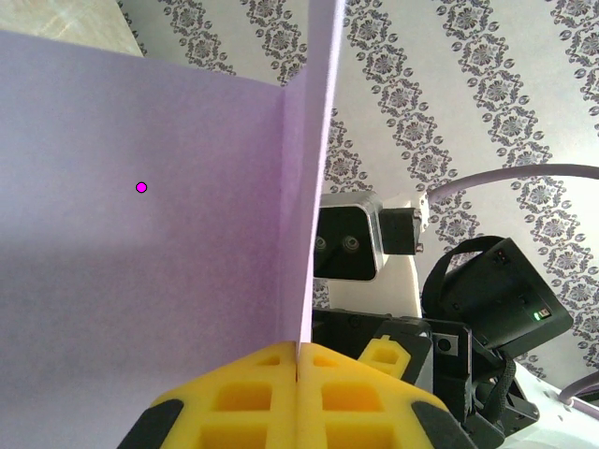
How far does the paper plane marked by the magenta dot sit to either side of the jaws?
The lateral move that lines the hand up with the paper plane marked by the magenta dot is 0.050 meters to the left.
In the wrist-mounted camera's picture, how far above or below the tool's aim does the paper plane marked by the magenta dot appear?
The TCP, moving up or down in the tool frame to center on the paper plane marked by the magenta dot, needs to go 0.032 meters up.
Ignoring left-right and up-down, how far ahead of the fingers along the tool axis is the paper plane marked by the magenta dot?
Measured along the approach axis, the fingertips are short of the paper plane marked by the magenta dot by 0.043 meters.
